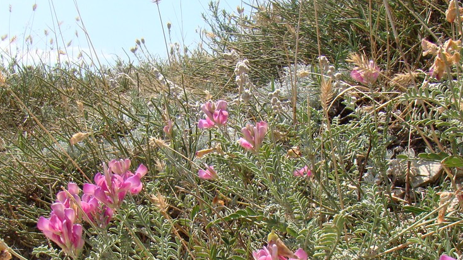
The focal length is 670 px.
the flower cluster at (90, 204) overall length = 6.6 cm
the small stone at (415, 171) compared to the flower cluster at (90, 204), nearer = the flower cluster
length (the pink flower at (115, 183)) = 3.7 cm
